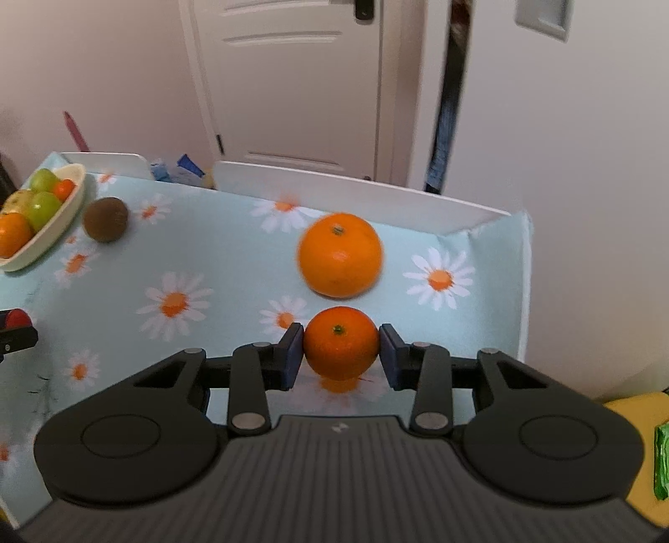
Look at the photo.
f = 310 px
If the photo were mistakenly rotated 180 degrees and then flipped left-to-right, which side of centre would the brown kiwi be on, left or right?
left
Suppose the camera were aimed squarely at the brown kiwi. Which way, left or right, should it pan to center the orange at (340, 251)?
right
